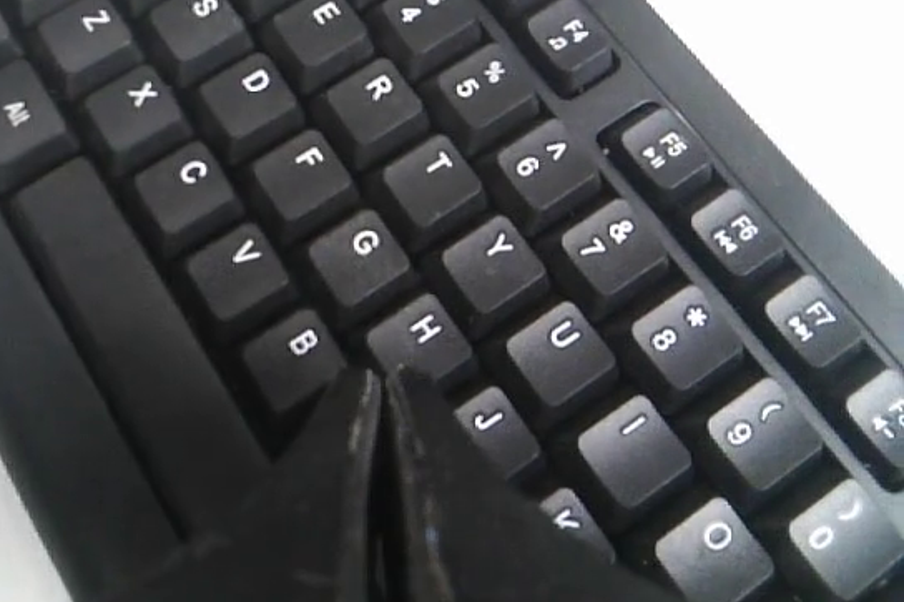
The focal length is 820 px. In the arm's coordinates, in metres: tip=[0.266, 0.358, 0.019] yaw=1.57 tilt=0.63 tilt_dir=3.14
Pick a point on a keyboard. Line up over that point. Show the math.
Keyboard: at (236, 137)
Where the gripper would land: (379, 470)
Offset right in the image ≈ -0.026 m
Offset up in the image ≈ 0.059 m
Image right, in the arm's axes = (cos(yaw), sin(yaw)) = (cos(1.57), sin(1.57)) = (0.001, 1.000)
Image up, in the arm's axes = (-sin(yaw), cos(yaw)) = (-1.000, 0.001)
Move = offset right × image right + offset up × image up = -0.026 × (0.001, 1.000) + 0.059 × (-1.000, 0.001) = (-0.059, -0.026) m
Goal = tip + move = (0.266, 0.358) + (-0.059, -0.026) = (0.207, 0.332) m
Length of the move = √((-0.059)² + (-0.026)²) = 0.064 m
Lined up before moving (within 0.02 m)? 0.064 ≥ 0.02, so no
